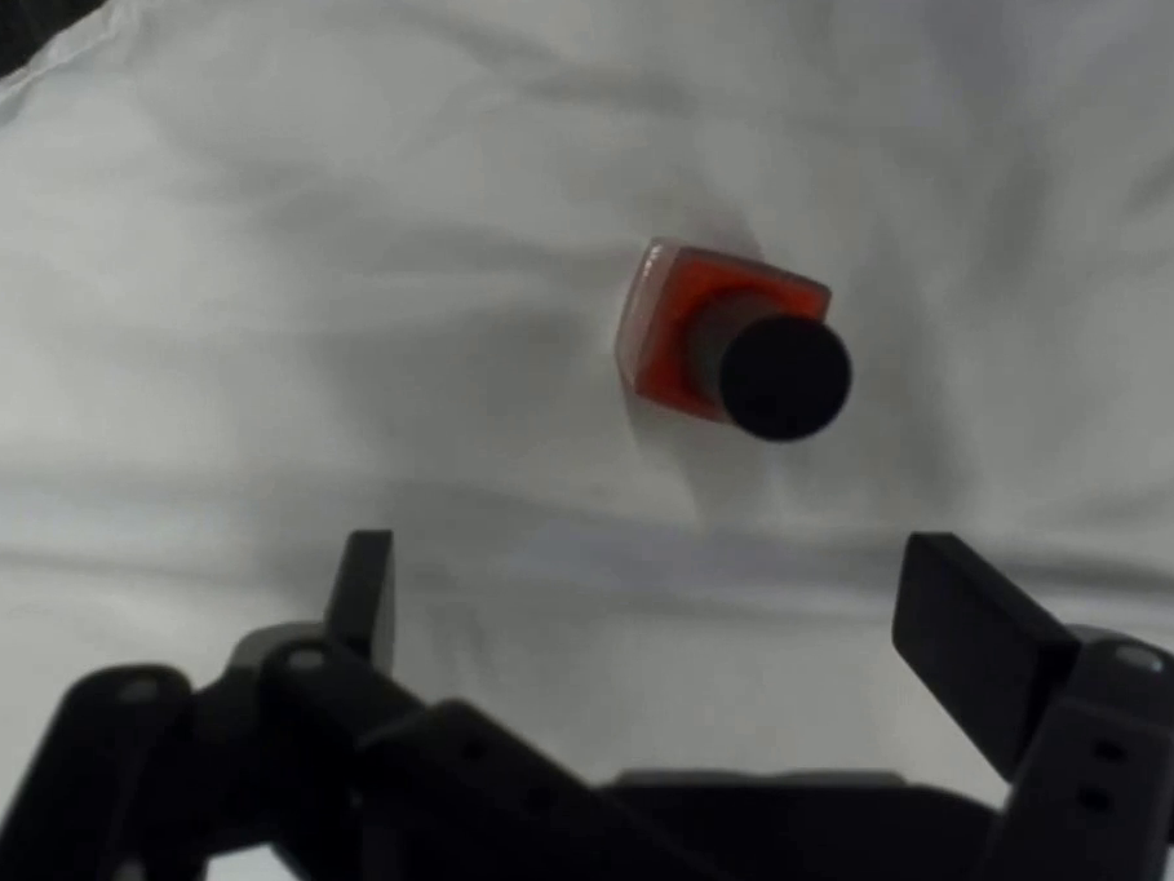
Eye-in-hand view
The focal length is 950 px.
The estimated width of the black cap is 0.017 m.
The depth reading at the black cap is 0.123 m.
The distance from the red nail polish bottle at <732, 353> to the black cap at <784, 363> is 0.007 m.
